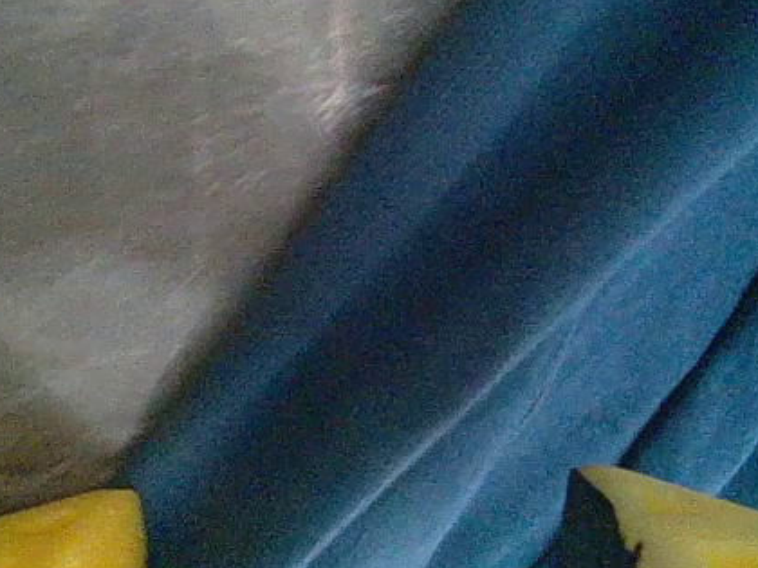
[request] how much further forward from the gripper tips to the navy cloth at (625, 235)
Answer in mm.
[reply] 20 millimeters.
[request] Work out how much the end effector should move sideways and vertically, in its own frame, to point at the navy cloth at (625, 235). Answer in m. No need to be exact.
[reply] Right by 0.04 meters and up by 0.03 meters.
